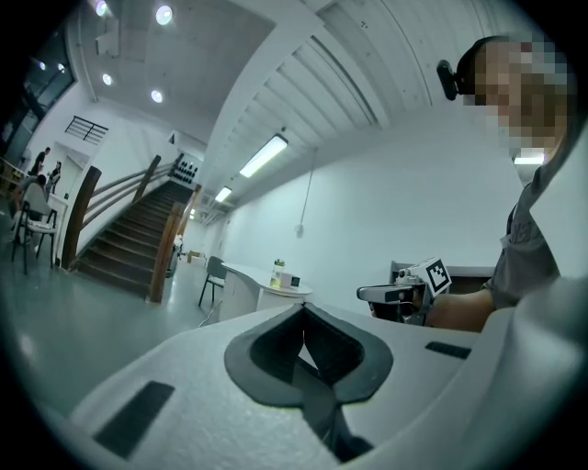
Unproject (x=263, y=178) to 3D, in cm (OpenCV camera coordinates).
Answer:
(-76.0, -126.5, 292.6)

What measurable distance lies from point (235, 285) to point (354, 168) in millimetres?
1680

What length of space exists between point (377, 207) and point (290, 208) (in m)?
1.123

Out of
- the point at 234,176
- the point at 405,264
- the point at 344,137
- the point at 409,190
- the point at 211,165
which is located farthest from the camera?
the point at 234,176

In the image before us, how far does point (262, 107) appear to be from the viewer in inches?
52.57

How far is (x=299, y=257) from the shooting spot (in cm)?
146.1

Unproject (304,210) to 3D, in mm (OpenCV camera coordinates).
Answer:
(87, -291, 1634)

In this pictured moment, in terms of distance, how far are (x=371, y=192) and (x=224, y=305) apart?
5.912 ft

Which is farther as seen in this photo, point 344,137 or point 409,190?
point 344,137

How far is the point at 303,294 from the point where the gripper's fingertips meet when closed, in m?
0.805

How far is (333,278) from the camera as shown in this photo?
110.9cm

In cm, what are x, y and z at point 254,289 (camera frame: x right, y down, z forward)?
(-39.3, 51.0, 121.1)

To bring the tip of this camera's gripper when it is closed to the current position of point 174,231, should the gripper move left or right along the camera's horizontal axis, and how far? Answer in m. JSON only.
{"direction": "left", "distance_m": 1.556}

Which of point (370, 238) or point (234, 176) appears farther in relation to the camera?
point (234, 176)

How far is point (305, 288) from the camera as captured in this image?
1034 mm

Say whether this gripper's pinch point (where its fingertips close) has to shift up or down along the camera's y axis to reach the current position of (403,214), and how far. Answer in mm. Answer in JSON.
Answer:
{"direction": "up", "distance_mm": 202}

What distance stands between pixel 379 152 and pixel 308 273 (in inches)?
53.65

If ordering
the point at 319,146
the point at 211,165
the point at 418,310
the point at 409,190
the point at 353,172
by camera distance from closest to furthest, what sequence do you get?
1. the point at 418,310
2. the point at 409,190
3. the point at 353,172
4. the point at 319,146
5. the point at 211,165

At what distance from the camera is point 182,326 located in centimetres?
103.1

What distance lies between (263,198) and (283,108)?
162.6 centimetres

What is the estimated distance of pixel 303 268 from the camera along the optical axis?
1377 mm

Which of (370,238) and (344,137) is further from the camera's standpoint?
(344,137)

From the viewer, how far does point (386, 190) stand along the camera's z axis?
0.988 metres

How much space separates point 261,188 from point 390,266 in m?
2.804

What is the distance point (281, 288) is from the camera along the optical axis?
0.831 meters

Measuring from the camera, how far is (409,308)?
208 millimetres

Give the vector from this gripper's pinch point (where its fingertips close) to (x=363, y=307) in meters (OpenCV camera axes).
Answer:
(0.457, 0.456, 0.750)
